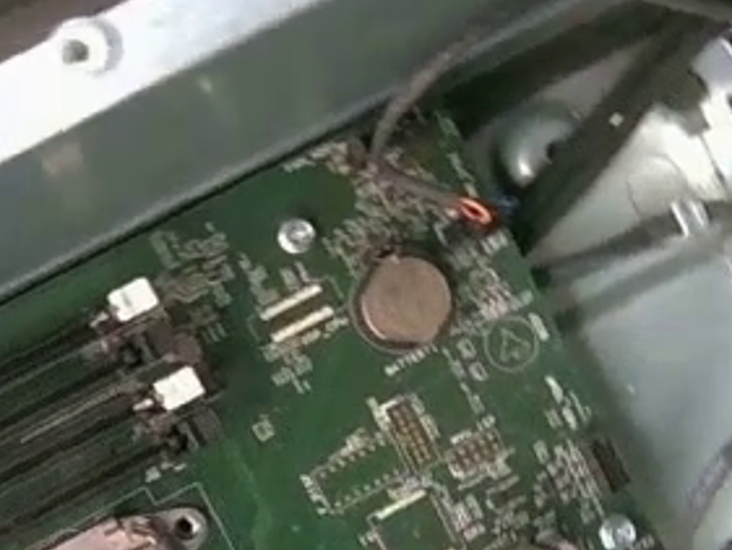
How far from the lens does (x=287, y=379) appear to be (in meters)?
0.235

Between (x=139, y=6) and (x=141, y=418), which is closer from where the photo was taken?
(x=139, y=6)

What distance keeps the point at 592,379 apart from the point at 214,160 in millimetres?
116

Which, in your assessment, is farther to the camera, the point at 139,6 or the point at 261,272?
the point at 261,272

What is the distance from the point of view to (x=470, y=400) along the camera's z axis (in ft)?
0.803

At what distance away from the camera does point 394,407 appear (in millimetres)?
240

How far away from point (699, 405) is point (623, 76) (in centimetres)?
8.3

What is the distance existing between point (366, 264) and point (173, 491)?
67mm

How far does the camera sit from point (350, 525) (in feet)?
0.771

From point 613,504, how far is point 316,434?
7.3cm

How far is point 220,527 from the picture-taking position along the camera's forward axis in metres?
0.228

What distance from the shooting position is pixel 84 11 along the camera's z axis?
8.3cm

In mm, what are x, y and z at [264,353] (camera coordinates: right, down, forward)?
(-23, 18, 235)

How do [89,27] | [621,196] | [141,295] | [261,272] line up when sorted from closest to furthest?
1. [89,27]
2. [141,295]
3. [261,272]
4. [621,196]

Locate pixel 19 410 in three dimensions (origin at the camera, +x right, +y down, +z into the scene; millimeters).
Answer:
(-76, 29, 218)

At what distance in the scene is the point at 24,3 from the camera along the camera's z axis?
0.082 m

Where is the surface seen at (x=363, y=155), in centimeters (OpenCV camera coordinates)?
(-0.1, -2.7, 24.4)

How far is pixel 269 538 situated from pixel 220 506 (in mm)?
14

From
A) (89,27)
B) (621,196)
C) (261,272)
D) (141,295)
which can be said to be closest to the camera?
(89,27)

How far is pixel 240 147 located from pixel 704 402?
0.140m

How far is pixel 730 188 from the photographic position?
0.282 m

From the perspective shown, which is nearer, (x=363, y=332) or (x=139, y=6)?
(x=139, y=6)

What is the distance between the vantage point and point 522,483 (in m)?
0.246
